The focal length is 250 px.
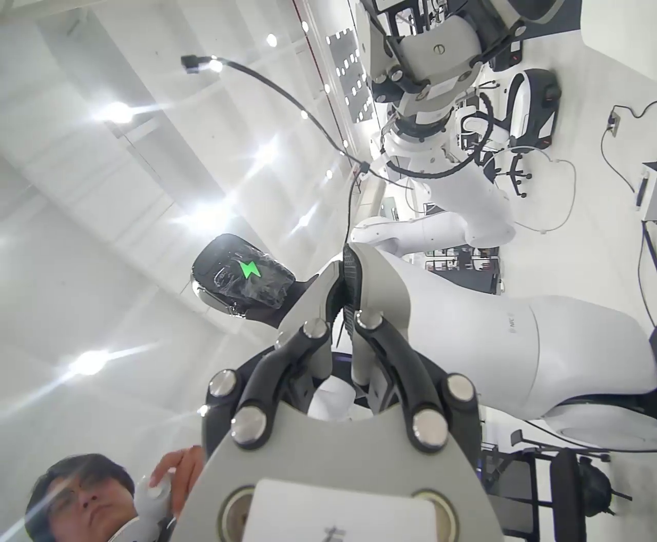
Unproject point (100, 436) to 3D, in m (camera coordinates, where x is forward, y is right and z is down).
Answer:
(2.721, -2.938, 2.261)

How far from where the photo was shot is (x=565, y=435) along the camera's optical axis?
394 mm

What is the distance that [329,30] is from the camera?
4952 mm

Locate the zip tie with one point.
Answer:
(308, 117)

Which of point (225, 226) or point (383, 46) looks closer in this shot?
point (383, 46)

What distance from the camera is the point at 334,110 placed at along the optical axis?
18.913 ft

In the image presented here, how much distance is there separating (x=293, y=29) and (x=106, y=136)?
4.175 meters

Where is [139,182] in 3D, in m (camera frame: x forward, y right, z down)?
(3.110, -2.581, -0.988)

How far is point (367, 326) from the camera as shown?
0.086 metres

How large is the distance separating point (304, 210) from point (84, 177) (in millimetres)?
3415

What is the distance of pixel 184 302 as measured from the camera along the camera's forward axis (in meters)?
3.579

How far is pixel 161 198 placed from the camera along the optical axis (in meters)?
3.328

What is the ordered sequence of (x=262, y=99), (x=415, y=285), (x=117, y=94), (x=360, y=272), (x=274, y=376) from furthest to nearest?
1. (x=262, y=99)
2. (x=117, y=94)
3. (x=415, y=285)
4. (x=360, y=272)
5. (x=274, y=376)

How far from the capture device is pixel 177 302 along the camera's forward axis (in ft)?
11.823

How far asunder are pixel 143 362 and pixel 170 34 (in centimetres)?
455.3

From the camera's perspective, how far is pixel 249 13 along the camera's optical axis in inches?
155.53

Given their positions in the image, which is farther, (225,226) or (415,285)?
(225,226)

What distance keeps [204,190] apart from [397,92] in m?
4.229
